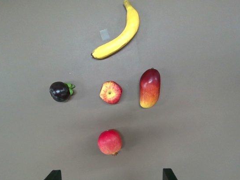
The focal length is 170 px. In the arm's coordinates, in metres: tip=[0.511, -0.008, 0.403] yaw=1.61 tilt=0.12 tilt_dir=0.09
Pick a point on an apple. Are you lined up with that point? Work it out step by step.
Apple: at (110, 92)
Going straight down, the gripper lands at: (120, 100)
Offset right in the picture ≈ -0.028 m
Offset up in the picture ≈ 0.036 m
Picture right, in the arm's axes = (cos(yaw), sin(yaw)) = (cos(1.61), sin(1.61)) = (-0.039, 0.999)
Picture up, in the arm's axes = (-sin(yaw), cos(yaw)) = (-0.999, -0.039)
Move = offset right × picture right + offset up × picture up = -0.028 × (-0.039, 0.999) + 0.036 × (-0.999, -0.039) = (-0.035, -0.029) m
New position = tip + move = (0.511, -0.008) + (-0.035, -0.029) = (0.476, -0.037) m
Distance to move = √((-0.035)² + (-0.029)²) = 0.045 m
Lined up (within 0.02 m)? 0.045 ≥ 0.02, so no
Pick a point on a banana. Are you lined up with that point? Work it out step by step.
Banana: at (120, 36)
Going straight down, the gripper lands at: (120, 100)
Offset right in the picture ≈ 0.007 m
Offset up in the picture ≈ 0.197 m
Picture right, in the arm's axes = (cos(yaw), sin(yaw)) = (cos(1.61), sin(1.61)) = (-0.039, 0.999)
Picture up, in the arm's axes = (-sin(yaw), cos(yaw)) = (-0.999, -0.039)
Move = offset right × picture right + offset up × picture up = 0.007 × (-0.039, 0.999) + 0.197 × (-0.999, -0.039) = (-0.197, -0.001) m
New position = tip + move = (0.511, -0.008) + (-0.197, -0.001) = (0.314, -0.009) m
Distance to move = √((-0.197)² + (-0.001)²) = 0.197 m
Lined up (within 0.02 m)? 0.197 ≥ 0.02, so no
